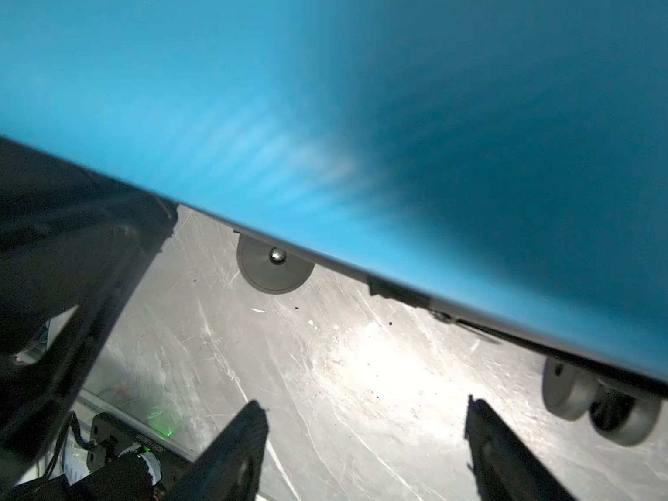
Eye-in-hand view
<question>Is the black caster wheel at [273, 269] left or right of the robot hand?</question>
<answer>left</answer>
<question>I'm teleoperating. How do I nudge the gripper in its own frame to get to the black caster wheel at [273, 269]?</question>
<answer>3.4 inches left, 2.6 inches down and 7.9 inches forward</answer>
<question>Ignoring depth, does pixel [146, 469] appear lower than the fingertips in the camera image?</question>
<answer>yes</answer>
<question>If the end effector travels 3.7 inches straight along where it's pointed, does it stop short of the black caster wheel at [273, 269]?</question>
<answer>yes</answer>
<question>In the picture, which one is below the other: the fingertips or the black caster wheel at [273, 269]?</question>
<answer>the fingertips</answer>
